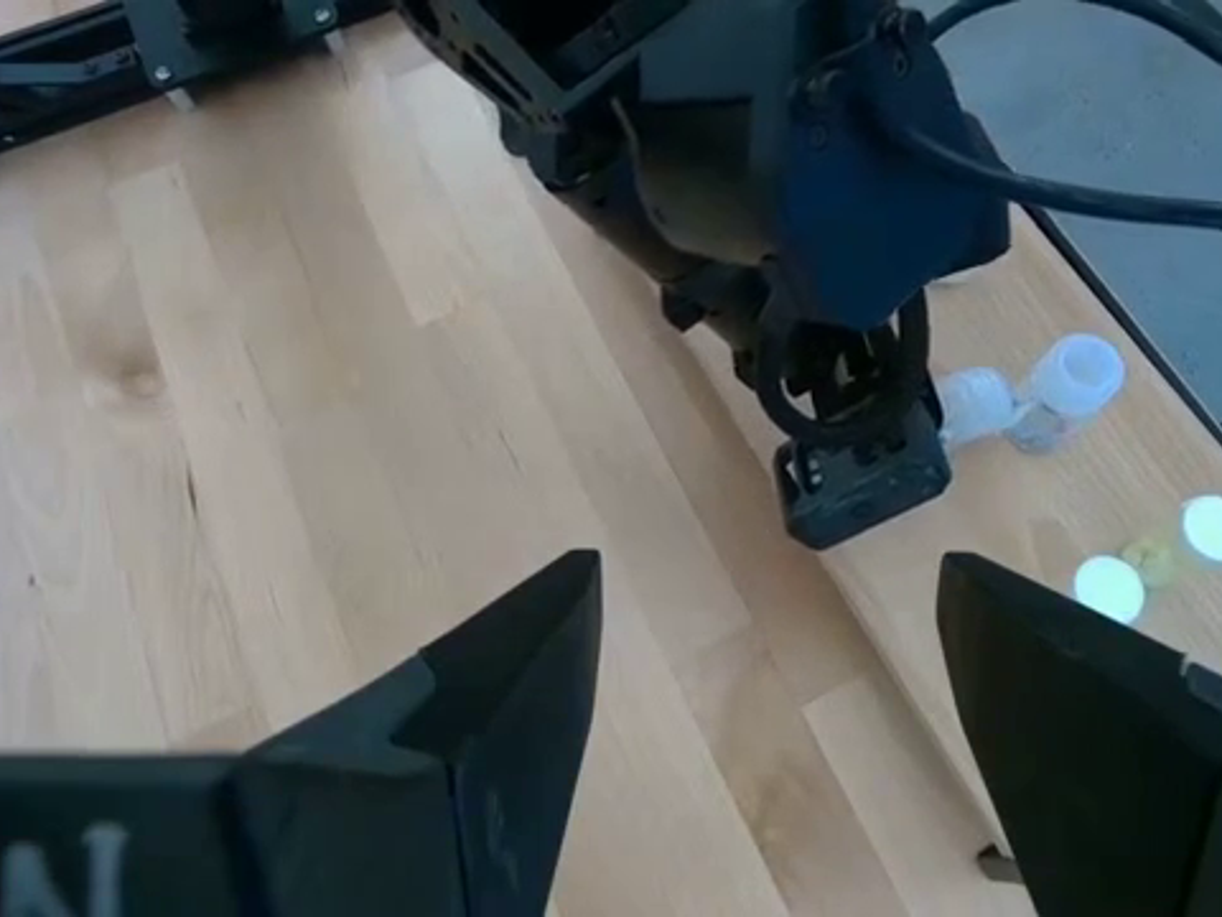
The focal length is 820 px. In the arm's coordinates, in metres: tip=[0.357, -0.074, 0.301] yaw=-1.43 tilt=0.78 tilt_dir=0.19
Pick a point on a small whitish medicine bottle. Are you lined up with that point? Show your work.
Small whitish medicine bottle: pixel (1078, 378)
Spot straight below the gripper: (731, 751)
Error right in the picture ≈ 0.147 m
Error up in the picture ≈ 0.141 m
Picture right, in the arm's axes = (cos(yaw), sin(yaw)) = (cos(-1.43), sin(-1.43)) = (0.140, -0.990)
Picture up, in the arm's axes = (-sin(yaw), cos(yaw)) = (0.990, 0.140)
Move = error right × picture right + error up × picture up = 0.147 × (0.140, -0.990) + 0.141 × (0.990, 0.140) = (0.160, -0.126) m
New position = tip + move = (0.357, -0.074) + (0.160, -0.126) = (0.517, -0.200) m
Length of the move = √(0.160² + (-0.126)²) = 0.204 m
Lined up (within 0.02 m)? 0.204 ≥ 0.02, so no
